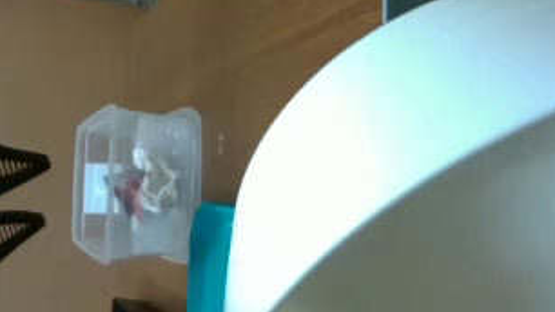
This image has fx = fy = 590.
nearer the camera? the point at [483, 249] or the point at [107, 211] the point at [483, 249]
Is the point at [17, 15] more remote from the camera than the point at [204, 80]? (yes/no) yes
If you stretched a string from the point at [17, 15] straight to the point at [483, 249], how long would it be? Answer in millimetres. 1024 mm
Quick check: how far is the point at [107, 211] from the point at [171, 100]? Answer in millimetres. 163 mm
Camera-to-point at [207, 60] range? Answer in millimetres. 648 mm
